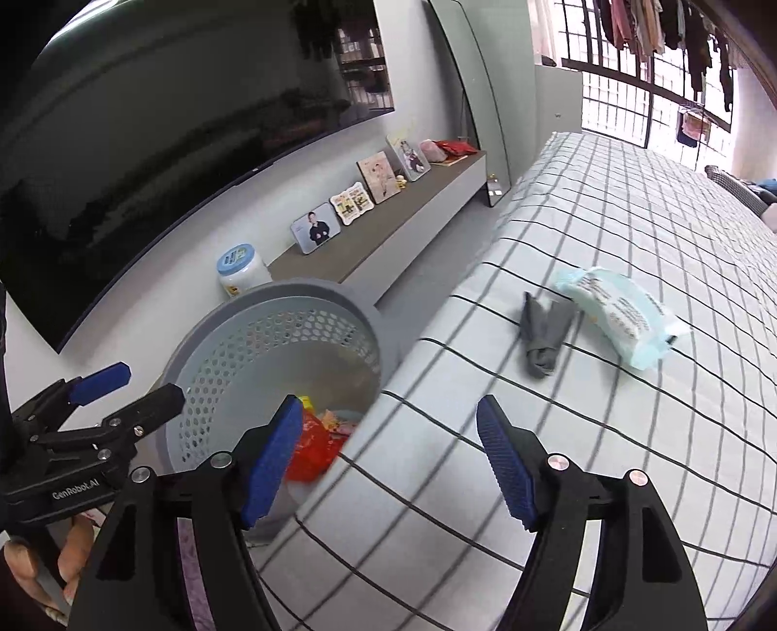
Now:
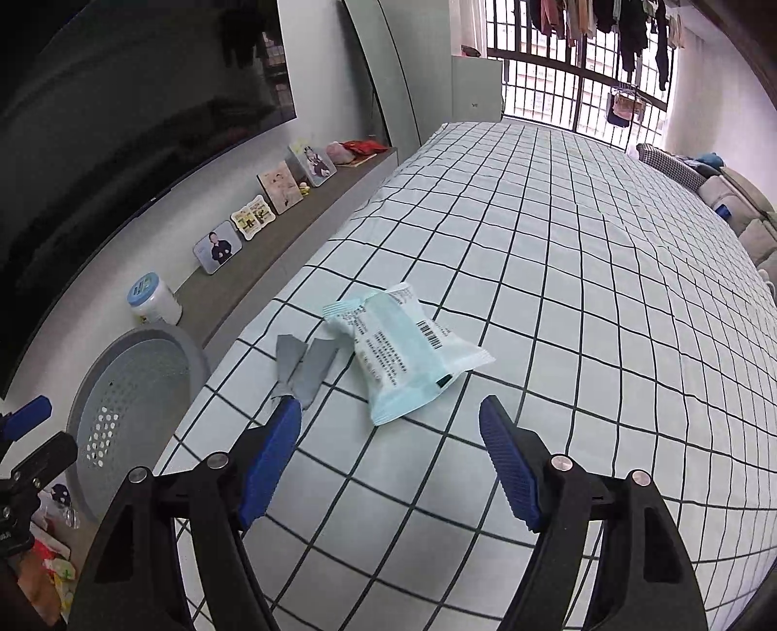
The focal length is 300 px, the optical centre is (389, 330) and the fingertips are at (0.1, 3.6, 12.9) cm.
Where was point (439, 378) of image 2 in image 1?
[667, 339]
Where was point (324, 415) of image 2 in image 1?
[571, 369]
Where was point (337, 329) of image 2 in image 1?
[567, 295]
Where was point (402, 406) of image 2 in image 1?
[647, 358]
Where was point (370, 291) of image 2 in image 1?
[576, 270]
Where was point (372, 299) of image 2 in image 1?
[596, 273]
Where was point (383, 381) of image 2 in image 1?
[636, 336]
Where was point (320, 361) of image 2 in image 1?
[561, 321]
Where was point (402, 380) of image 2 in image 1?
[644, 338]
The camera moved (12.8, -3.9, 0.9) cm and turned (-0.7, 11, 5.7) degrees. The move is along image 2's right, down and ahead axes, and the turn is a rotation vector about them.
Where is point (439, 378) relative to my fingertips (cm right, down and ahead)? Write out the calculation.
Match in image 1: (667, 339)
Lens distortion: too large to triangulate
Estimated depth ≈ 15.5 cm
Right of the camera = (x - centre x) · depth / focal length = (439 - 389) · 15.5 / 300 = 2.6 cm
Down from the camera = (y - centre y) · depth / focal length = (378 - 330) · 15.5 / 300 = 2.5 cm
Offset = (right, down, depth) - fingertips = (2.6, 2.5, 15.5) - (0.1, 3.6, 12.9) = (2.5, -1.1, 2.6) cm
Would the fingertips close on that exact spot? no
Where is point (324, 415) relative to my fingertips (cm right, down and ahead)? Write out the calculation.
Match in image 1: (571, 369)
Lens distortion: too large to triangulate
Estimated depth ≈ 17.9 cm
Right of the camera ≈ -4.1 cm
Down from the camera ≈ 5.3 cm
Offset = (right, down, depth) - fingertips = (-4.1, 5.3, 17.9) - (0.1, 3.6, 12.9) = (-4.2, 1.7, 5.0) cm
Would the fingertips close on that exact spot? no
